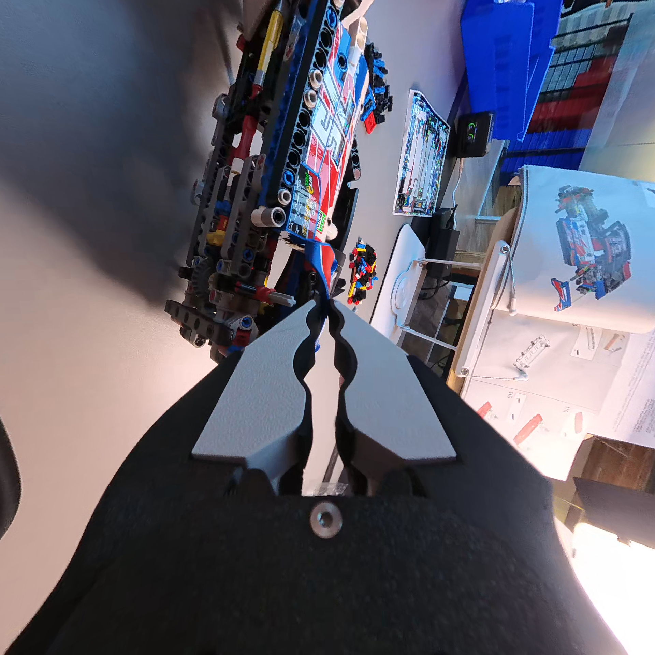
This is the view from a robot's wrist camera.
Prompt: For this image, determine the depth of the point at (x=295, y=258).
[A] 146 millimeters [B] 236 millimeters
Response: [A] 146 millimeters

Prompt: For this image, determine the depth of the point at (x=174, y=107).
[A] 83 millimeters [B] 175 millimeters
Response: [B] 175 millimeters

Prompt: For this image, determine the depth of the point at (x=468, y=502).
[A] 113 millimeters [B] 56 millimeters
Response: [B] 56 millimeters

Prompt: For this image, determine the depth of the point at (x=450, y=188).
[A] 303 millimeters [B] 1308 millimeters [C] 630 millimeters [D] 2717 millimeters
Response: [C] 630 millimeters

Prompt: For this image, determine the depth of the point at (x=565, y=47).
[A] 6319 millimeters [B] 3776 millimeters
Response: [B] 3776 millimeters

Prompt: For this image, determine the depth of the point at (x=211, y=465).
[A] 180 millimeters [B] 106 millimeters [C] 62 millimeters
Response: [C] 62 millimeters

